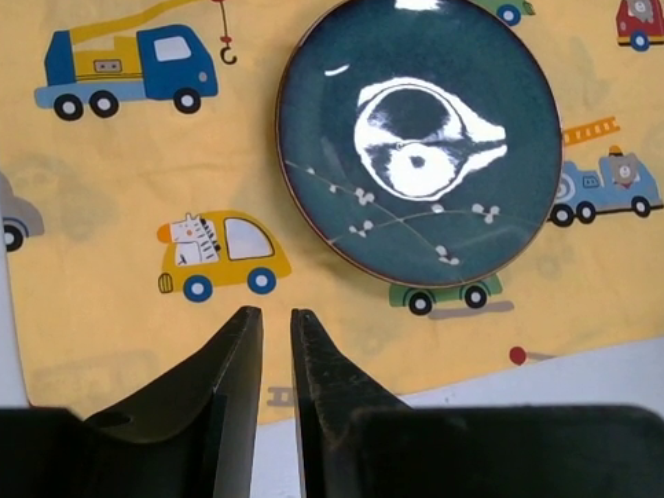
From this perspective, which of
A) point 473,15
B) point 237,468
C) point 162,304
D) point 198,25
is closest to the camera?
point 237,468

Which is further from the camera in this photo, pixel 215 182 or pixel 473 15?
pixel 473 15

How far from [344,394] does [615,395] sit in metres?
0.418

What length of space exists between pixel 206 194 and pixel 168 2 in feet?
0.443

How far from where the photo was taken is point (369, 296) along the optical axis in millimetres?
379

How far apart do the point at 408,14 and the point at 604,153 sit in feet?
0.643

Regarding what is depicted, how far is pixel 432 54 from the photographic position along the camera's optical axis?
0.400m

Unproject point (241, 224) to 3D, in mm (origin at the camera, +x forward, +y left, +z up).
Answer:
(359, 61, 16)

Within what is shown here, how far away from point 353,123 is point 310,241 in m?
0.089

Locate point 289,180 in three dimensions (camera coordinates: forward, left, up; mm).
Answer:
(346, 28, 44)

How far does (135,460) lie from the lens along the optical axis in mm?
43

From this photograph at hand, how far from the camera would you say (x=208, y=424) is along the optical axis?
7.4 cm

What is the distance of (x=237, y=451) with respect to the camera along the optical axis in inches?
4.15

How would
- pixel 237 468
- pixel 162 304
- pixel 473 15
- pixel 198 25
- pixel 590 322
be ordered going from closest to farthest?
pixel 237 468
pixel 162 304
pixel 198 25
pixel 473 15
pixel 590 322

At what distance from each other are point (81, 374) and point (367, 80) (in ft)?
0.904

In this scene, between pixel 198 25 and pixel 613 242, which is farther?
pixel 613 242

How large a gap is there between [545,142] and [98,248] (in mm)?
322

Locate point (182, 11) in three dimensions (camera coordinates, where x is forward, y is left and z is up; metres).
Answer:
(0.363, 0.103, 0.162)

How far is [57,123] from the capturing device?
333 millimetres

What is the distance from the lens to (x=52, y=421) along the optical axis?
0.111 ft

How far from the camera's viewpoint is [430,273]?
0.371 meters

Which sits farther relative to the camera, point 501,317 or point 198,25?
point 501,317

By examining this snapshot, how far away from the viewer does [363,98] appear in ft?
1.264
